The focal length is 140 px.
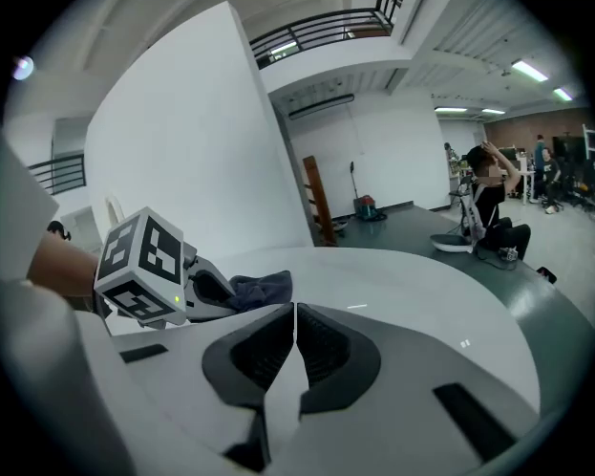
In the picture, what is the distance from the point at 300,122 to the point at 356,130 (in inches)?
46.74

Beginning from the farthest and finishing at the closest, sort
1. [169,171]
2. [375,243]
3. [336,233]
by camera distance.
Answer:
[336,233] > [375,243] > [169,171]

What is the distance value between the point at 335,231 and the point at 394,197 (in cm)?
158.7

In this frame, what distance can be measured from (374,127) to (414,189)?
1.55 metres

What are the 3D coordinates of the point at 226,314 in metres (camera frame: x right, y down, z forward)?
(-0.103, 0.113, 0.184)

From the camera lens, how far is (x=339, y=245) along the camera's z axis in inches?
81.17

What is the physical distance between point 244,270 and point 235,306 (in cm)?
22.6

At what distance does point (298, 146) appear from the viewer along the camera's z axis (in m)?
2.78

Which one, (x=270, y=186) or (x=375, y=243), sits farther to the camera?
(x=375, y=243)

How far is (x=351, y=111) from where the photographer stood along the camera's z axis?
222.2cm

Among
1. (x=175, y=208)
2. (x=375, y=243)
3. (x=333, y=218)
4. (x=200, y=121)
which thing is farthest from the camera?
(x=333, y=218)

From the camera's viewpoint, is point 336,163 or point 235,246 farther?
point 336,163

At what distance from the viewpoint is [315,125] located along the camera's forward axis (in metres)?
2.52

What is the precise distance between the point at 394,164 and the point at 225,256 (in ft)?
11.01

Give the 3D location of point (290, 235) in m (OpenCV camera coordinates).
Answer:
(-0.023, -0.008, 0.494)

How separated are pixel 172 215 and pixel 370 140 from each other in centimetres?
332.3

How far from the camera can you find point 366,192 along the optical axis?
2814 millimetres

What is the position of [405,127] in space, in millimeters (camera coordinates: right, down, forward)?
(2205, -2233, 2056)

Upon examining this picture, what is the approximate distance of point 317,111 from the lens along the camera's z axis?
2.15m

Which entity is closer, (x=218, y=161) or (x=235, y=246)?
(x=218, y=161)

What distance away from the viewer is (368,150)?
2.47 meters

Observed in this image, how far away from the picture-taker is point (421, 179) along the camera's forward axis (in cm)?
236.2

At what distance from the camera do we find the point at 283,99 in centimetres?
188.7
